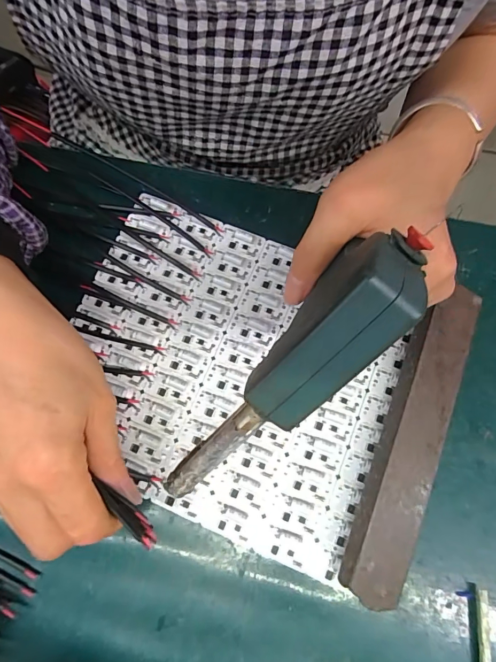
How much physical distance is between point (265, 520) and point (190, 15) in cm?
27.8

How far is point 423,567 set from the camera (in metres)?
0.243

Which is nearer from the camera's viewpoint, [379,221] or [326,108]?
[379,221]

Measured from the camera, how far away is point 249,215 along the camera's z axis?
31.1 cm

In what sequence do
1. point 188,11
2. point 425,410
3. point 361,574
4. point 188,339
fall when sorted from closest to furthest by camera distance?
point 188,11 < point 361,574 < point 425,410 < point 188,339

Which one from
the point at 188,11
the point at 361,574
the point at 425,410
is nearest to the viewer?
the point at 188,11

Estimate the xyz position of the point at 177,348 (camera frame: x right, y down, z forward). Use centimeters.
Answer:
(-4.9, 1.2, 28.2)

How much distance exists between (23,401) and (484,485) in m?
0.271

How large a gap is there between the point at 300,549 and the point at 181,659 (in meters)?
0.090

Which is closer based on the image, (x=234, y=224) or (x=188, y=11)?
(x=188, y=11)

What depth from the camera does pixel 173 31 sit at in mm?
201

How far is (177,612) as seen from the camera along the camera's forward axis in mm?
239

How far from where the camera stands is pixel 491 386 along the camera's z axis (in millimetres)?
270

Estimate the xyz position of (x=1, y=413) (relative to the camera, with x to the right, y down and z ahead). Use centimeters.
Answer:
(-11.5, 3.8, 18.8)

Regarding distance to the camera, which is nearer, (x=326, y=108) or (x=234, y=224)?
(x=326, y=108)

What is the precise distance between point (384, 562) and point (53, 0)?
35.2 cm

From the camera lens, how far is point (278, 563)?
0.245 m

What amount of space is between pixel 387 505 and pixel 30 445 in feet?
0.628

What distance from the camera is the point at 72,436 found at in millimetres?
190

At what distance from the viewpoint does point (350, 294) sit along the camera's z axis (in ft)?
0.483

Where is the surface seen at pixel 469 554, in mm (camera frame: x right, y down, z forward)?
(134, 136, 245)

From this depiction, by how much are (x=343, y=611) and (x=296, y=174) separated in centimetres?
34.0

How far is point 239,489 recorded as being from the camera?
0.257m
